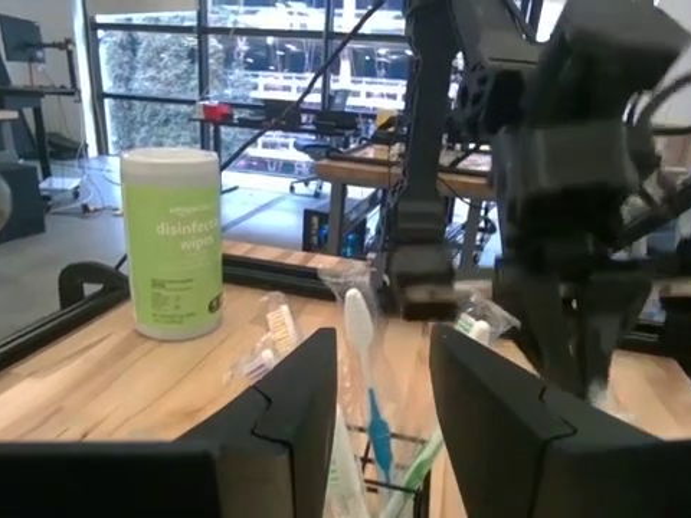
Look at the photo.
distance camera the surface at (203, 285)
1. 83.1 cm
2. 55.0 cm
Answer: 2
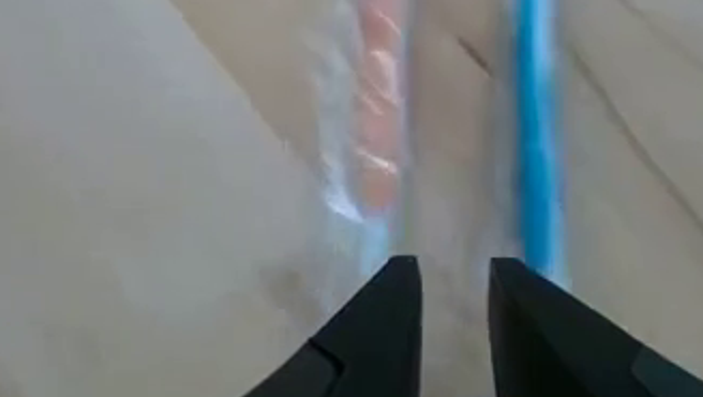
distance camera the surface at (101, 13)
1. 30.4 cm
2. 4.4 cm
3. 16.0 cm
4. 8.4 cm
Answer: 3
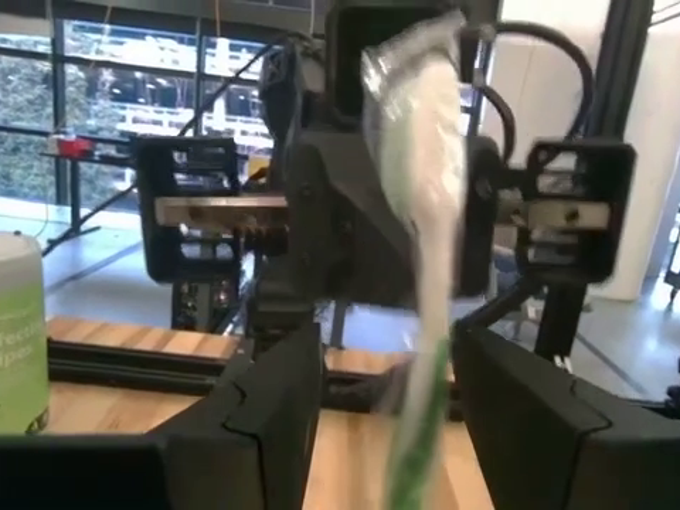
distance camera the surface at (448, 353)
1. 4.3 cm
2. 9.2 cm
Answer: 2
